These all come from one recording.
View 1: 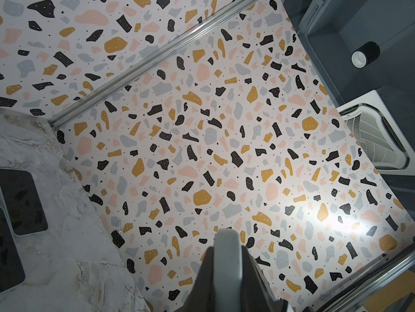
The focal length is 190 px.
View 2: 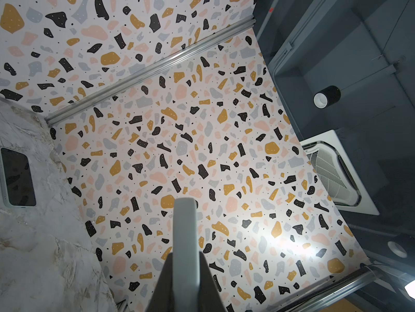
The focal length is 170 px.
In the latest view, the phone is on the left.
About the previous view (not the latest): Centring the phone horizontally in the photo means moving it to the right.
